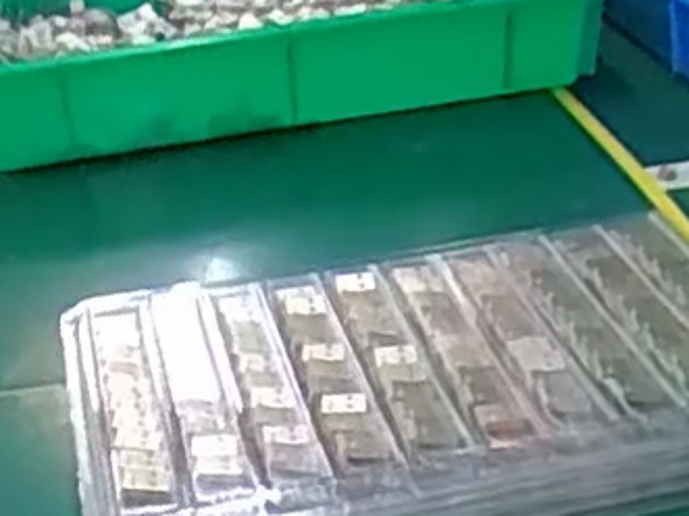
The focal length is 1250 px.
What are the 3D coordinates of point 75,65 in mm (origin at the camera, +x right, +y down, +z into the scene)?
(-173, -125, 802)

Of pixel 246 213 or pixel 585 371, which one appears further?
pixel 246 213

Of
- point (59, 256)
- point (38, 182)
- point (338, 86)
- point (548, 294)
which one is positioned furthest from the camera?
point (338, 86)

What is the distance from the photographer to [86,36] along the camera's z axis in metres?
1.004

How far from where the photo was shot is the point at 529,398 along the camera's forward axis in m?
0.513

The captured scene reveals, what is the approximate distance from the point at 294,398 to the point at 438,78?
0.542 meters

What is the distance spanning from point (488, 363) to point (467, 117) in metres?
0.338

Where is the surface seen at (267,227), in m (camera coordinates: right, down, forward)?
(-0.050, -0.020, 0.812)

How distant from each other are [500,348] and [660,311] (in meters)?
0.075

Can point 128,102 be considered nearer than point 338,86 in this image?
Yes

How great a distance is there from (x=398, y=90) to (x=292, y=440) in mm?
613

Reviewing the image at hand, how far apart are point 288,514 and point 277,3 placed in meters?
0.665

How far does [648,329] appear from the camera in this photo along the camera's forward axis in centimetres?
54.7

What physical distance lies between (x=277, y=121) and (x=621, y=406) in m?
0.400

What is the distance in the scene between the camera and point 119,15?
40.40 inches

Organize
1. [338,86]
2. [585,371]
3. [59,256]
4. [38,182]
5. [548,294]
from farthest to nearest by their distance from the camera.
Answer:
[338,86] > [38,182] > [59,256] > [548,294] > [585,371]

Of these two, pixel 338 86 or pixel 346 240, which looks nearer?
pixel 346 240

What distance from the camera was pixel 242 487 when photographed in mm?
472

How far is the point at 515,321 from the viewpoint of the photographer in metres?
0.563

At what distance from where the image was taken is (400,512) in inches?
18.43

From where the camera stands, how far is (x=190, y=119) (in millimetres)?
824

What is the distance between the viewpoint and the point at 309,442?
49.1 cm

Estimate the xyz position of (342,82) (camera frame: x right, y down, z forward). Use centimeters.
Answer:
(-0.2, -15.1, 108.0)
